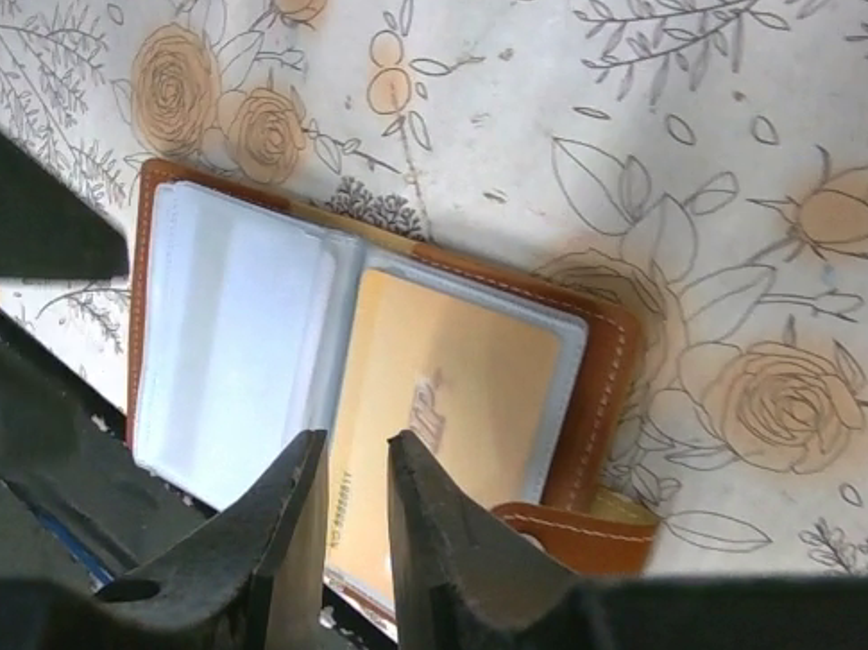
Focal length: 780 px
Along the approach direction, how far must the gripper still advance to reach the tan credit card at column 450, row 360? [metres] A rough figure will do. About 0.03 m, forward only.
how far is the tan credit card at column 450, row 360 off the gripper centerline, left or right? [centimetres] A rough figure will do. 2 cm to the right, approximately.
